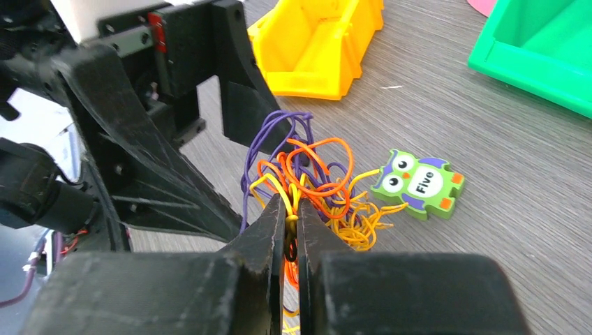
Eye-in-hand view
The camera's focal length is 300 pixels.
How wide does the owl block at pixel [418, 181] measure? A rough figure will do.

around 7 centimetres

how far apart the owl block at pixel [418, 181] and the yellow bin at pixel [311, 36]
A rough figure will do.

around 30 centimetres

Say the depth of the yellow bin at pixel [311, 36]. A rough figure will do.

around 46 centimetres

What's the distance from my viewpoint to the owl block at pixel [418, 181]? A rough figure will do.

around 26 centimetres

